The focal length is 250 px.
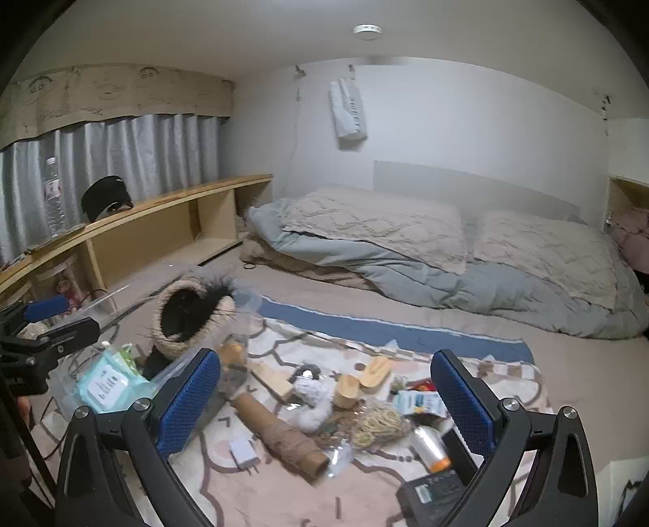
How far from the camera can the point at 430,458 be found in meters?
0.28

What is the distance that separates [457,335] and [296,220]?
0.66 meters

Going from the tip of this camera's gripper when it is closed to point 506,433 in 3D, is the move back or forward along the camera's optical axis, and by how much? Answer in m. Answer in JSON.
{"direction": "back", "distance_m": 0.080}

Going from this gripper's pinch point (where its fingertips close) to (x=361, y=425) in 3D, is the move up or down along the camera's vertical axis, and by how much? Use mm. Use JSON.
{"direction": "down", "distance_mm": 202}

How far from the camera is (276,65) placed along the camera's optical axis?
3.155 feet

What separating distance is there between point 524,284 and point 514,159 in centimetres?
66.5

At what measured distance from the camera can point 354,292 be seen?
32.10 inches

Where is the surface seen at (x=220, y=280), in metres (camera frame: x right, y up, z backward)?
(-0.210, -0.006, -0.465)

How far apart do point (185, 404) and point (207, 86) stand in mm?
1508

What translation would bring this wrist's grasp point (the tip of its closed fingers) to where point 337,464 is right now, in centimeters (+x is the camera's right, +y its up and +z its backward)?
(1.5, -25.3, -17.9)

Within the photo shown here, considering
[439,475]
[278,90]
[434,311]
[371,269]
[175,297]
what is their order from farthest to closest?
[278,90] > [371,269] > [434,311] > [175,297] > [439,475]

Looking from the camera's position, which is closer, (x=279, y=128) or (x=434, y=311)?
(x=434, y=311)

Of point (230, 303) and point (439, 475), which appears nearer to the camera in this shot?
point (439, 475)

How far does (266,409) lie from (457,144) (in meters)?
1.23

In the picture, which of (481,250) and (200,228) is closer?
(481,250)

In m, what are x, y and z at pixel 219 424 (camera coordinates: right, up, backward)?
(-0.192, -0.262, -0.362)

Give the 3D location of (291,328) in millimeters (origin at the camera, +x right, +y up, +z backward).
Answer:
(-83, -121, -581)

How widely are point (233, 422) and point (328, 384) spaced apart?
20.2 centimetres

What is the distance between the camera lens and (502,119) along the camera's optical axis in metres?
0.77

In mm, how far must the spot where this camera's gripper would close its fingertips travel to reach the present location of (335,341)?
432

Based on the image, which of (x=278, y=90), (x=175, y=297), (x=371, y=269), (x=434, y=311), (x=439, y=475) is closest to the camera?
(x=439, y=475)

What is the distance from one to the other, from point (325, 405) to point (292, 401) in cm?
7.5

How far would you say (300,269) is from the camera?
91.5 cm

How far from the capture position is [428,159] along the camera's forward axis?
1.01 metres

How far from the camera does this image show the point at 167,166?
933mm

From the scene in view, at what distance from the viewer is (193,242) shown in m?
1.14

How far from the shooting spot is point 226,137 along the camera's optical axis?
1278 mm
